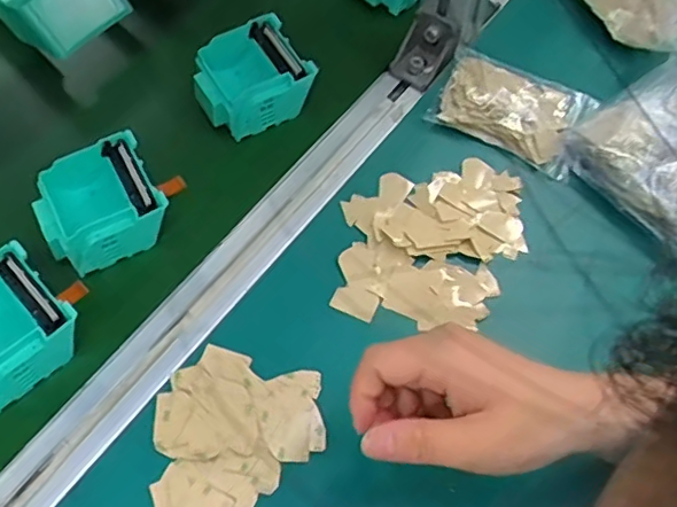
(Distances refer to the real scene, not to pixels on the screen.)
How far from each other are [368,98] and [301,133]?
61mm

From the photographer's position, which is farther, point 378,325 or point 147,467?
point 378,325

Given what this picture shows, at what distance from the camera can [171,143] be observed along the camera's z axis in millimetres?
495

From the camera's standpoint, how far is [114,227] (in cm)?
42.1

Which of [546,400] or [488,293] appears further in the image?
[488,293]

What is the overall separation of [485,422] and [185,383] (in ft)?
0.650

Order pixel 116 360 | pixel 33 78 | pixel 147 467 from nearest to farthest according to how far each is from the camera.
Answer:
pixel 147 467, pixel 116 360, pixel 33 78

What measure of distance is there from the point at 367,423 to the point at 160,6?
17.84 inches

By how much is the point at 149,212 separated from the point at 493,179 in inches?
9.56

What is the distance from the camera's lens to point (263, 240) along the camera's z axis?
0.447m

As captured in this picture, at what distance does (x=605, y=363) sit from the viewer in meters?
0.429

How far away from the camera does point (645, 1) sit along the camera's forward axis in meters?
0.475

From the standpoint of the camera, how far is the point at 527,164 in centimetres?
47.7

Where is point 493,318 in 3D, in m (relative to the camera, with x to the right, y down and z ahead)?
(0.103, 0.043, 0.430)

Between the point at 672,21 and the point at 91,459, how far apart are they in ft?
1.711

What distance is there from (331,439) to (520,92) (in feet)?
0.943

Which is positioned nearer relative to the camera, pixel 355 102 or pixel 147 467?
pixel 147 467

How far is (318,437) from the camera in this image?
38.8cm

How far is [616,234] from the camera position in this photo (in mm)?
449

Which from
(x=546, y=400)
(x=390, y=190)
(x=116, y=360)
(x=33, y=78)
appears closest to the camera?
(x=546, y=400)

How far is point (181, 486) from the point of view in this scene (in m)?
0.373

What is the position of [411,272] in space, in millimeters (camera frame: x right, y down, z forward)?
(49, 13, 437)

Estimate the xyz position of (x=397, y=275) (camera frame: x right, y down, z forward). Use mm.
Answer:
(40, 15, 435)
